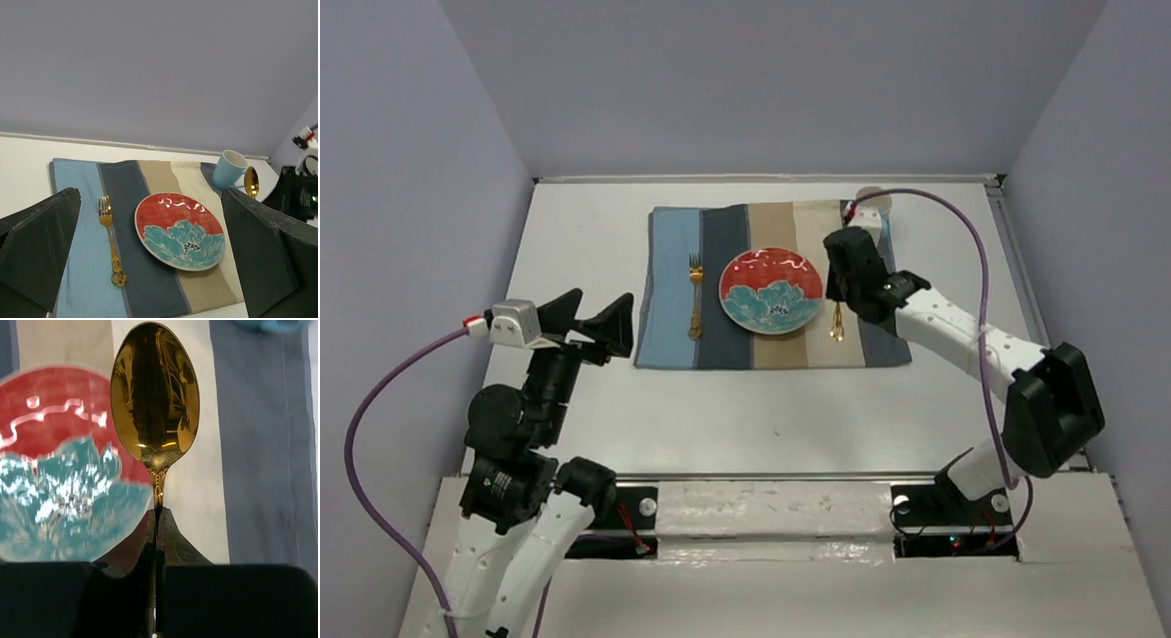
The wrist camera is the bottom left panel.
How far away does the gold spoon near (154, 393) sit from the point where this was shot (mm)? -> Around 122mm.
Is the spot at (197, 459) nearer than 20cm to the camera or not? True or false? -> False.
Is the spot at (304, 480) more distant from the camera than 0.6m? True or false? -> False.
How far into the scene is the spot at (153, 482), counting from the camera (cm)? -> Around 13.9cm.
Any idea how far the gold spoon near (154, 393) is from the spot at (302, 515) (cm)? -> Around 22.7cm.
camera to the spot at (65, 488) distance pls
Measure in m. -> Around 0.288m.
